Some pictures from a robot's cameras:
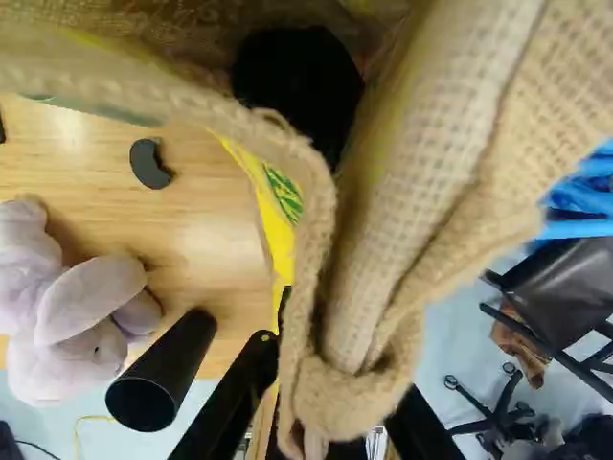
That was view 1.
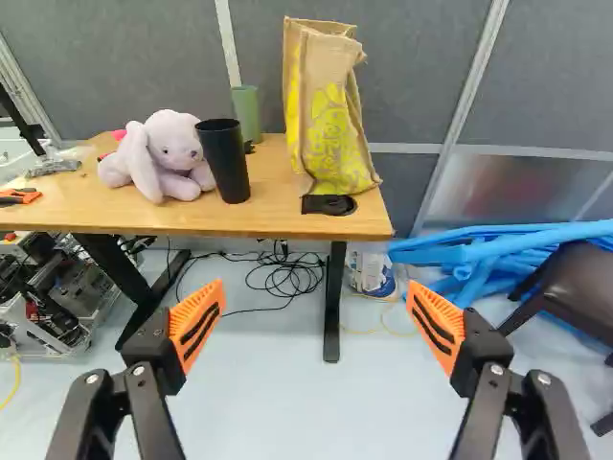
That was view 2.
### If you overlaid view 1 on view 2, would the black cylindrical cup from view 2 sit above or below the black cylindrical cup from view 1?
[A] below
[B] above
B

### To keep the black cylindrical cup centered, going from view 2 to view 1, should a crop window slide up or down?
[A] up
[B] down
B

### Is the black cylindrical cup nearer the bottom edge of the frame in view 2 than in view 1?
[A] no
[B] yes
A

